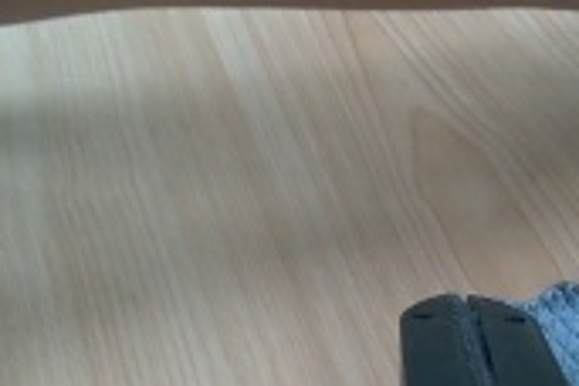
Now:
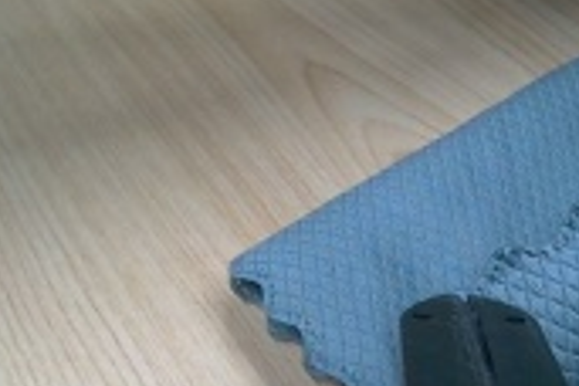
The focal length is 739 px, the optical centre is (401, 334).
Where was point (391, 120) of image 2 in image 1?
out of view
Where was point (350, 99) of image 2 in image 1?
out of view
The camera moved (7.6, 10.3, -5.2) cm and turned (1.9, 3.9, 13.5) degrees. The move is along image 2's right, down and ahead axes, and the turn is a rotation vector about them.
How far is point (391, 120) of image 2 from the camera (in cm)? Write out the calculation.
Same point in image 1: out of view, so can't triangulate
Estimated depth ≈ 18.6 cm
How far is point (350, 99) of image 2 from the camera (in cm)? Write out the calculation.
Same point in image 1: out of view, so can't triangulate
Estimated depth ≈ 19.2 cm
